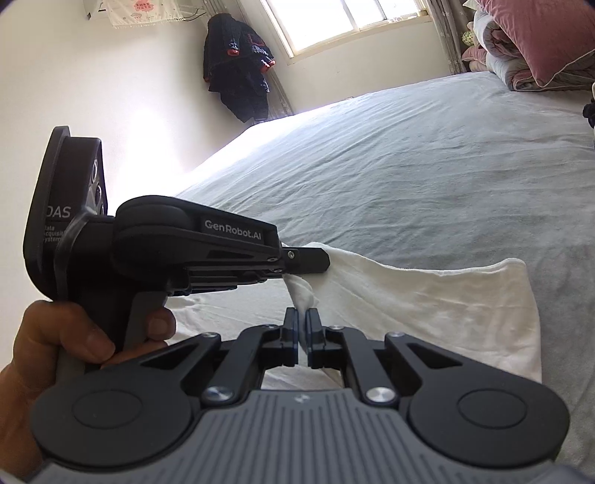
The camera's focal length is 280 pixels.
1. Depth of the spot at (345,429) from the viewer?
5 cm
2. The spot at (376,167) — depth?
45 cm
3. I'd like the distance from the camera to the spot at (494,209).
25 cm
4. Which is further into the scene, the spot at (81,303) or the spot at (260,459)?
the spot at (81,303)
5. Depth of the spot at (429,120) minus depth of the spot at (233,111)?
-165 cm
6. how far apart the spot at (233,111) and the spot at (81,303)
251 cm
